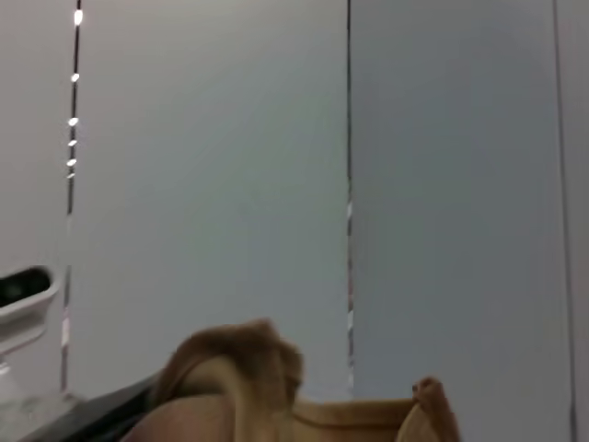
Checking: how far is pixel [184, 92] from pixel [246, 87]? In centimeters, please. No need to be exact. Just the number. 9
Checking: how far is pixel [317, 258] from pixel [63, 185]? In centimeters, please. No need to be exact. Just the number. 36
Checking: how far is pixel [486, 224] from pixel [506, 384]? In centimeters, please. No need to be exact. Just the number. 17
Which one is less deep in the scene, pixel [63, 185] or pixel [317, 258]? pixel [63, 185]
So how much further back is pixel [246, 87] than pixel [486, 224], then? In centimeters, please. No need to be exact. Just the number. 21
